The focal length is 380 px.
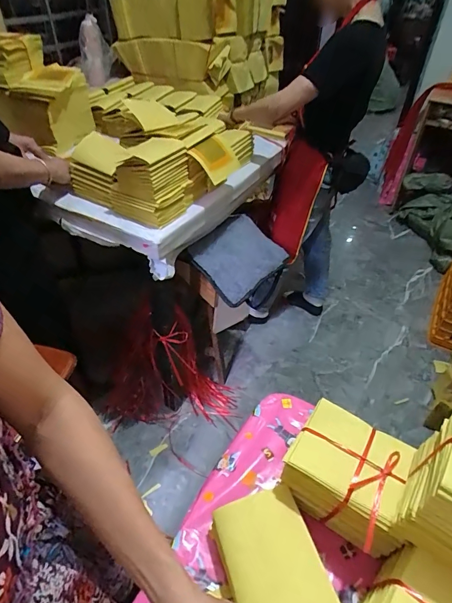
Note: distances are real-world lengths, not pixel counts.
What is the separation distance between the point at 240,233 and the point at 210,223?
0.360 ft

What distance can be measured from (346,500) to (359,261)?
1962 millimetres

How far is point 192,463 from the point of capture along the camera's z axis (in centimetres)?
138.7

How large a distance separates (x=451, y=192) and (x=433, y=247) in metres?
0.33

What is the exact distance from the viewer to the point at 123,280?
146.8 cm

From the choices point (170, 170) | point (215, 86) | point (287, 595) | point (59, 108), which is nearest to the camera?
point (287, 595)

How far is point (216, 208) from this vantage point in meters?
1.23

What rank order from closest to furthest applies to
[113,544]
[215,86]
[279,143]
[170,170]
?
1. [113,544]
2. [170,170]
3. [279,143]
4. [215,86]

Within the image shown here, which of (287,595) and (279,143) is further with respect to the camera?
(279,143)

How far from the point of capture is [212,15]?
69.69 inches

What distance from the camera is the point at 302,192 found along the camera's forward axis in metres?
1.42

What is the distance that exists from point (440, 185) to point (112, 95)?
1.78m

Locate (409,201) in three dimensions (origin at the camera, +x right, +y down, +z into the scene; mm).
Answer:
(1147, -626, 2367)

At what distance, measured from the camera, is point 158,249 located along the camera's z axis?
0.99 metres

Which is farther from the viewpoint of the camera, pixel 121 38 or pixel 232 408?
pixel 121 38

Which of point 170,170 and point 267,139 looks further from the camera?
point 267,139

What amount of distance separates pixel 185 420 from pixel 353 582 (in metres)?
1.05

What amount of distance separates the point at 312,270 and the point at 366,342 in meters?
0.43

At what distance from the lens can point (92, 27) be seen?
1.73 metres

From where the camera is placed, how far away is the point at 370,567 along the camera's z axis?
522 mm

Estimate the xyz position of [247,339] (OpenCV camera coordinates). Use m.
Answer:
(0.104, 0.185, 1.855)

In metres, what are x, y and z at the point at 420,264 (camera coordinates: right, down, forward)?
(1.071, -0.204, 2.092)

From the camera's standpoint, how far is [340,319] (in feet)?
6.27
